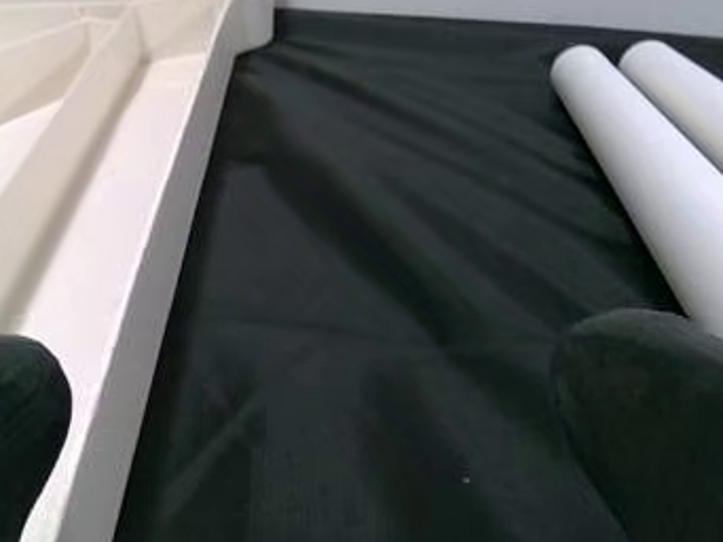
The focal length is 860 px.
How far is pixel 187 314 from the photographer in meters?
0.254

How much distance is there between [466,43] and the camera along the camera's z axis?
47.3 cm

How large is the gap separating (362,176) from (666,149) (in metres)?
0.105

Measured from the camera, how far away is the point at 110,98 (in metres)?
0.360

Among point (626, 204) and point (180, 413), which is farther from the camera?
point (626, 204)

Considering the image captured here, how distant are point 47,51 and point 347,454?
273 millimetres

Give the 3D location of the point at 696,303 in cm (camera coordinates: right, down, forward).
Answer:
(9.1, 0.9, 25.3)

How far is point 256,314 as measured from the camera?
0.840ft

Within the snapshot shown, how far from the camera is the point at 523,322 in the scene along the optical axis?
0.254 meters

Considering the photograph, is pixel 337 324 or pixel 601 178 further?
pixel 601 178

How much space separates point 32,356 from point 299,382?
0.466 feet

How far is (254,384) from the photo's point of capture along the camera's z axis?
0.750 feet

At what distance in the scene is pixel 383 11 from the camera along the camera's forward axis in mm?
511

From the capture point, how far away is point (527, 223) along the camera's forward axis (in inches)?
12.07

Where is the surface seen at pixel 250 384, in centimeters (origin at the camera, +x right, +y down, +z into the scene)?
(-3.0, 3.0, 22.8)

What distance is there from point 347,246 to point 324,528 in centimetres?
12.0

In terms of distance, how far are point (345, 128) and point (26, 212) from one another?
0.164 meters

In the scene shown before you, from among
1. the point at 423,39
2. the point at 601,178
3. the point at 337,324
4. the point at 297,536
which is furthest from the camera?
the point at 423,39

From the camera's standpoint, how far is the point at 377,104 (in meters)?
0.400

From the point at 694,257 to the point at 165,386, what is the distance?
0.502 feet

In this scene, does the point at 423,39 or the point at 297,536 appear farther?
the point at 423,39

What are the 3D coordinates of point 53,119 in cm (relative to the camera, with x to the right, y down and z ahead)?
(-10.4, -5.2, 28.3)

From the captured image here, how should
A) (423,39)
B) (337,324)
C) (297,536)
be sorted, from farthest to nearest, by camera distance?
(423,39), (337,324), (297,536)
